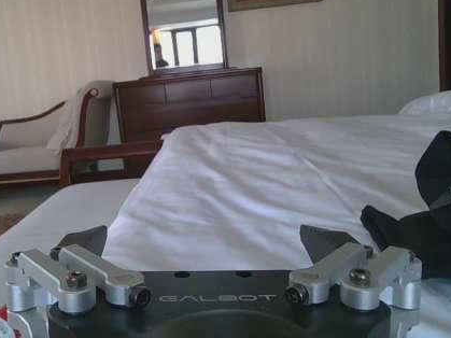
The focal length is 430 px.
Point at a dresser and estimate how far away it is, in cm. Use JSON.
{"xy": [154, 103], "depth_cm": 335.8}
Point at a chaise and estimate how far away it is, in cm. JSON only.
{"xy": [37, 166], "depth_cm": 321.2}
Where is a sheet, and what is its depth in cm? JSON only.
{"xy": [226, 195], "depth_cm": 76.5}
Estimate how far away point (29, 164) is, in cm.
322.4
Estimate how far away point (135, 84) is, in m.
3.35
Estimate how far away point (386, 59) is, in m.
3.66
